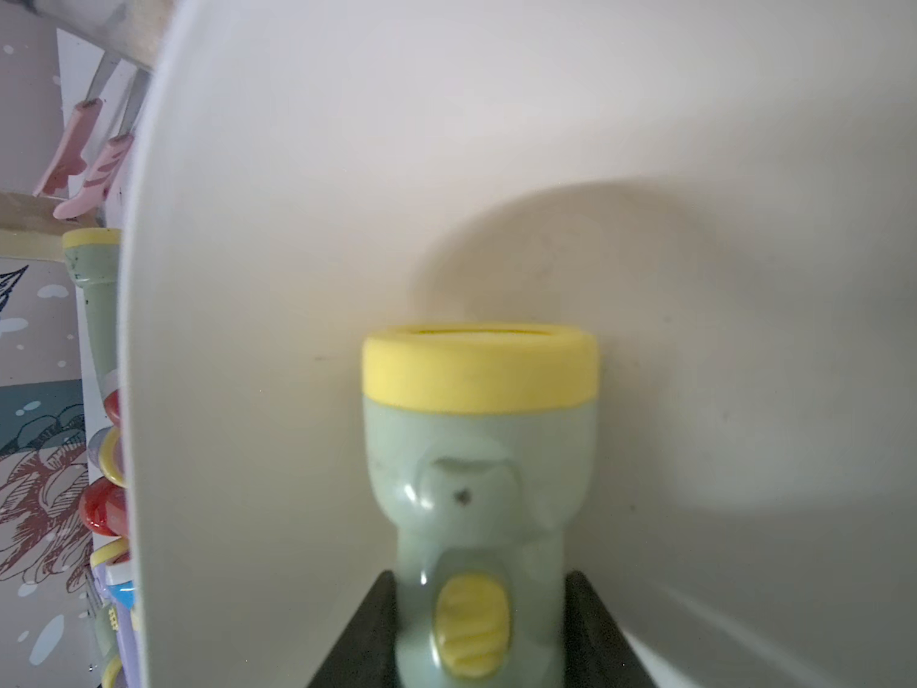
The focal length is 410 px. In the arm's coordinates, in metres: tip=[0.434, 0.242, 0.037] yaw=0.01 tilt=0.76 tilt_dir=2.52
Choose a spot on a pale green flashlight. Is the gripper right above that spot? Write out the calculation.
Pale green flashlight: pixel (481, 505)
Spot straight below the gripper: (515, 567)
Offset right in the image: about 0.018 m (measured in the arm's xy plane; from this camera angle, the point appears left of the landing spot)
Offset up in the image: about 0.032 m
Image right, in the arm's axes = (cos(yaw), sin(yaw)) = (cos(0.01), sin(0.01)) = (1.000, 0.010)
Image up, in the arm's axes = (-sin(yaw), cos(yaw)) = (-0.010, 1.000)
Move = offset right * image right + offset up * image up = 0.018 * (1.000, 0.010) + 0.032 * (-0.010, 1.000) = (0.018, 0.032) m
Target = tip + move = (0.434, 0.242) + (0.018, 0.032) = (0.452, 0.274) m
Distance to move = sqrt(0.018^2 + 0.032^2) = 0.037 m
Lined up (within 0.02 m)? 0.037 >= 0.02, so no
